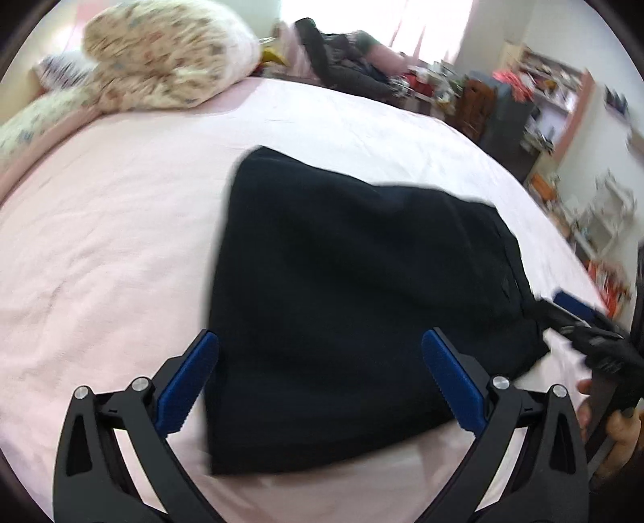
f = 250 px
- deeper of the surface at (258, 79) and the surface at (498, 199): the surface at (258, 79)
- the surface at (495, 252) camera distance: 21 cm
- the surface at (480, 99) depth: 130 cm
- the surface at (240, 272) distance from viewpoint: 15 cm
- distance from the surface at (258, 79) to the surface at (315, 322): 112 cm
